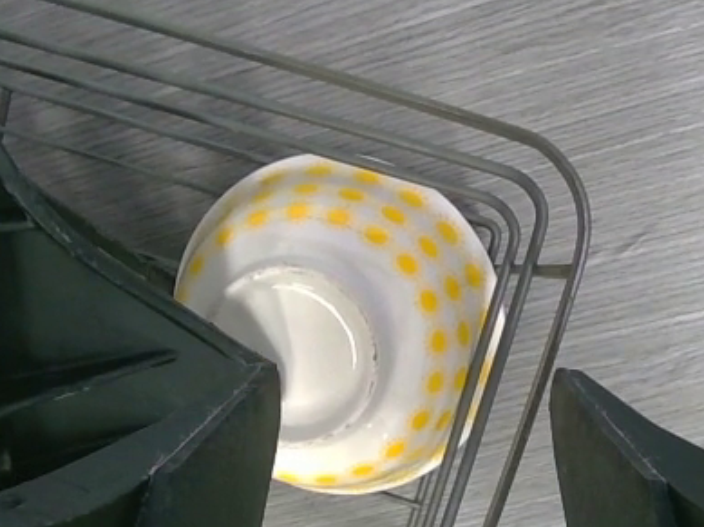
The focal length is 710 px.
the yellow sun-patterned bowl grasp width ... 9.3 cm
